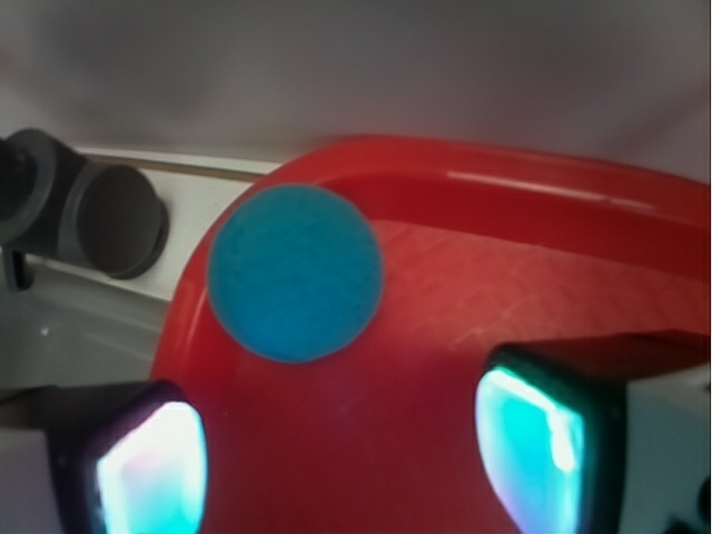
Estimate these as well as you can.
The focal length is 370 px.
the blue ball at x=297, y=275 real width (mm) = 42
